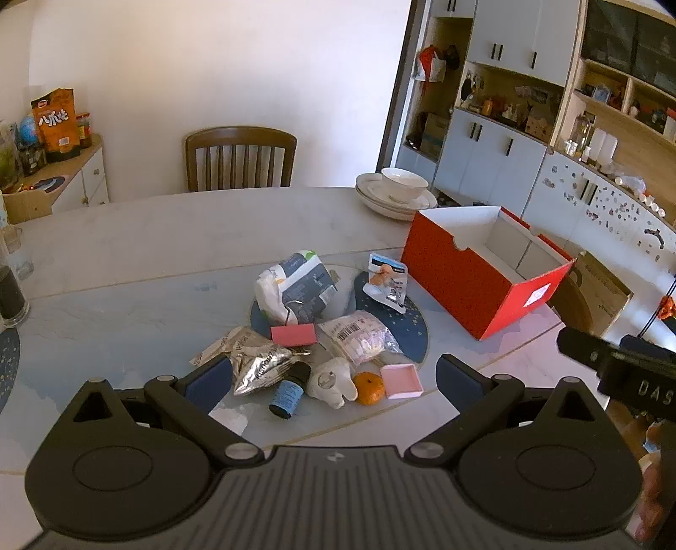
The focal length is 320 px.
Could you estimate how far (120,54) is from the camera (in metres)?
0.74

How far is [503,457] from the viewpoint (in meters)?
0.05

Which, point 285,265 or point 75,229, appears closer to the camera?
point 285,265

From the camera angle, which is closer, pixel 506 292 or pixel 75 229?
pixel 506 292

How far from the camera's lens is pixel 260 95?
111.7 cm

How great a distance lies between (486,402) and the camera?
7.7cm

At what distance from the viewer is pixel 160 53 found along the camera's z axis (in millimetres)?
820

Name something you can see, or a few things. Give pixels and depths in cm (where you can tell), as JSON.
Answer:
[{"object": "red-pink block", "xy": [294, 334], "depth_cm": 36.1}, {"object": "blue dropper bottle", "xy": [290, 391], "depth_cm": 30.3}, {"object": "white figurine", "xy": [332, 379], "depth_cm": 31.9}, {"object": "pink open box", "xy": [402, 381], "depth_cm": 35.9}, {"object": "dark glass", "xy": [11, 292]}, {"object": "wooden chair", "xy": [241, 159], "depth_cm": 123.0}]

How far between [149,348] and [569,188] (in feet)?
7.50

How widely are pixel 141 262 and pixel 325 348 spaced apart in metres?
0.34

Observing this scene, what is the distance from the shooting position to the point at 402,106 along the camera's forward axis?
2.88 metres

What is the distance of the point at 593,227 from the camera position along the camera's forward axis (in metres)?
1.49

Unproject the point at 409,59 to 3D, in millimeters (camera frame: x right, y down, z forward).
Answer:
(756, -2268, 2589)

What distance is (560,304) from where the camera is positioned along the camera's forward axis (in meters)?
0.60

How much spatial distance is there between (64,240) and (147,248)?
219mm

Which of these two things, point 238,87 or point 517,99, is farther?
point 517,99

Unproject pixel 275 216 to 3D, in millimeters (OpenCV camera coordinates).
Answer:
(-123, -136, 636)

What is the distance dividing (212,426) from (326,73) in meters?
1.43
